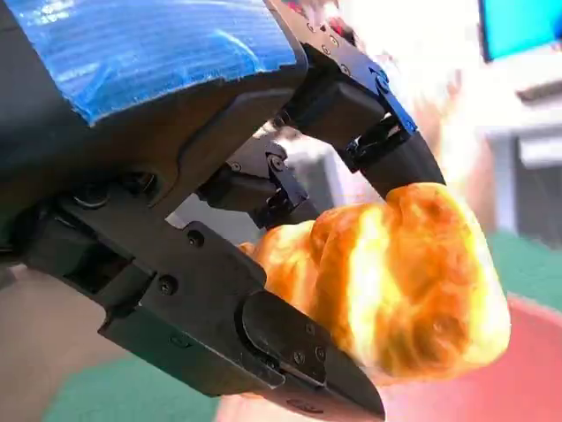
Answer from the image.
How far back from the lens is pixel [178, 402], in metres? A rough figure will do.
0.33
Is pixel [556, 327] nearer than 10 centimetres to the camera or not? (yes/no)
No
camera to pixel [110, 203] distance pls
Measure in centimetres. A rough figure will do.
6
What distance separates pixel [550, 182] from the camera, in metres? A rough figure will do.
0.95
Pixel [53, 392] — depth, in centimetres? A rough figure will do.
38
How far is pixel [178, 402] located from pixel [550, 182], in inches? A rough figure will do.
42
